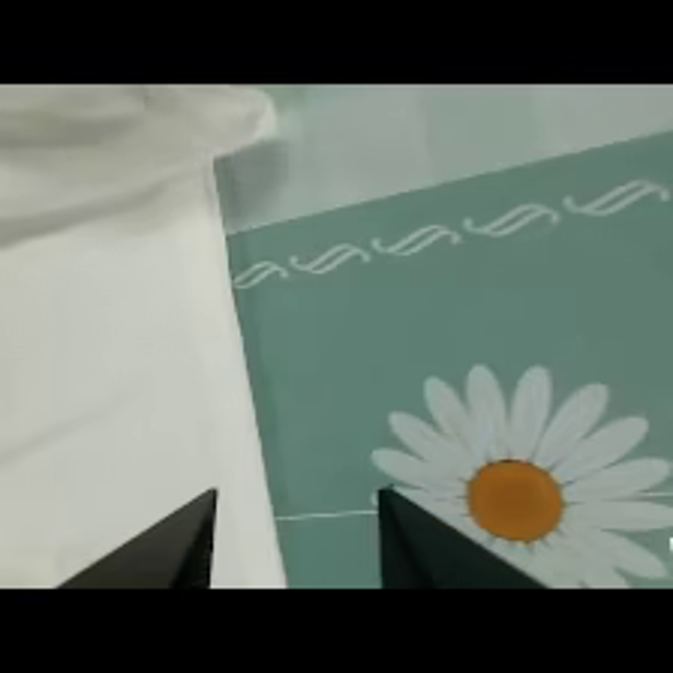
### Between the spot at column 341, row 220 and the spot at column 133, row 401, which is further from where the shot was taken? Tell me briefly.
The spot at column 133, row 401.

### Which has the larger depth value, the spot at column 563, row 383 or the spot at column 322, row 446? Tell me briefly.
The spot at column 322, row 446, I'd say.

### does the spot at column 356, row 455 sit further than 70cm away from the lens
No.

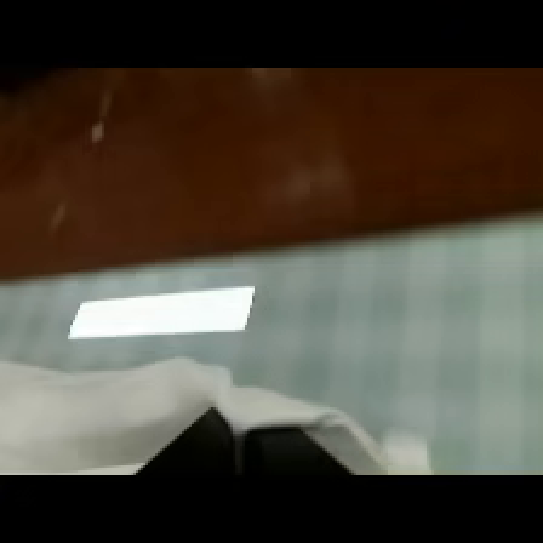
### Between the spot at column 500, row 418 and the spot at column 226, row 306, which is further from where the shot was taken? Tell me briefly.
The spot at column 226, row 306.

### does the spot at column 406, row 398 sit further than 120cm away from the lens
No.

